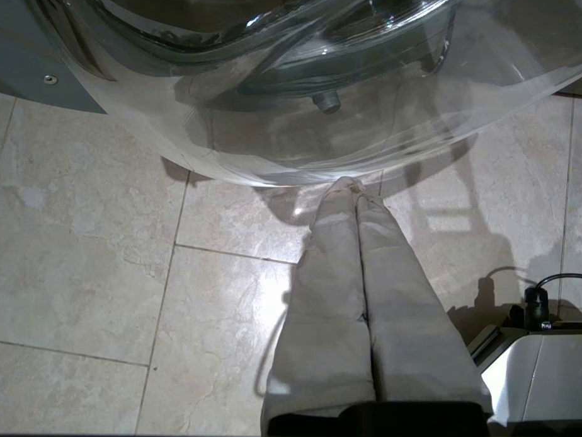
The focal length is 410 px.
So how far away from us is the spot at (x=19, y=260) in this picture? Answer in a sentence. Answer: From where the picture was taken, the spot at (x=19, y=260) is about 0.737 m away.
So how far away from us is the spot at (x=131, y=328) in this picture? Answer in a sentence. Answer: From where the picture was taken, the spot at (x=131, y=328) is about 0.711 m away.
So how far away from us is the spot at (x=460, y=234) in this picture? Answer in a sentence. Answer: From where the picture was taken, the spot at (x=460, y=234) is about 0.707 m away.
So how far away from us is the spot at (x=124, y=376) in this picture? Answer in a sentence. Answer: From where the picture was taken, the spot at (x=124, y=376) is about 0.699 m away.
So how far away from us is the spot at (x=452, y=245) in this picture? Answer in a sentence. Answer: From where the picture was taken, the spot at (x=452, y=245) is about 0.705 m away.
So how far away from us is the spot at (x=73, y=161) in this picture? Answer in a sentence. Answer: From where the picture was taken, the spot at (x=73, y=161) is about 0.759 m away.
Please tell me the depth of the spot at (x=574, y=137) as seen from the camera. Answer in a sentence. Answer: As far as I can tell, the spot at (x=574, y=137) is 0.725 m from the camera.
what's the real distance the spot at (x=131, y=328) to the spot at (x=574, y=137)
Answer in a sentence. Answer: The spot at (x=131, y=328) and the spot at (x=574, y=137) are 0.870 m apart.
